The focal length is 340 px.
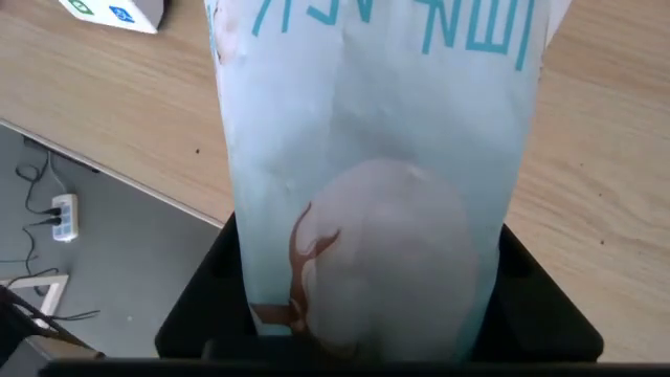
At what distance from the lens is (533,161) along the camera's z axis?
0.778ft

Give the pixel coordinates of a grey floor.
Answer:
(94, 251)

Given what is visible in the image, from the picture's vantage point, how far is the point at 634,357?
0.720 feet
